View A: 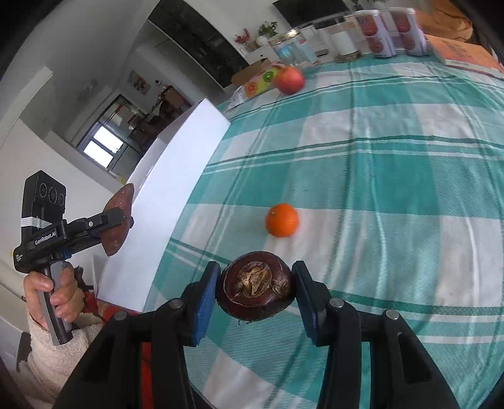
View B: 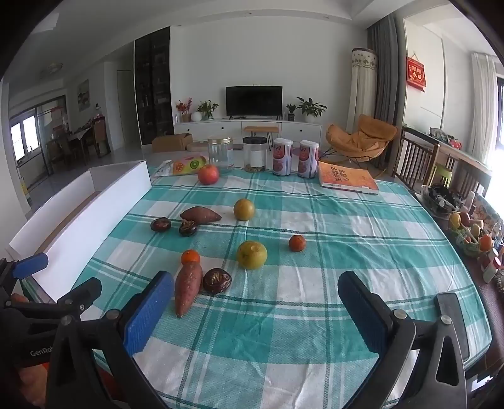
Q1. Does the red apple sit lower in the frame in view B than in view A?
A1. Yes.

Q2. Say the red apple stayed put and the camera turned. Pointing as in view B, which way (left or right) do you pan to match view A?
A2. Left.

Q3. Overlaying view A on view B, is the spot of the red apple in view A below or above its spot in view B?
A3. Above.

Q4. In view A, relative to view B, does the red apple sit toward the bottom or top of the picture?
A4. Top.

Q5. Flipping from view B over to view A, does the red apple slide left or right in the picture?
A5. Right.

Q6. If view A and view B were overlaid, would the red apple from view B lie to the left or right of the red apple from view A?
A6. Left.

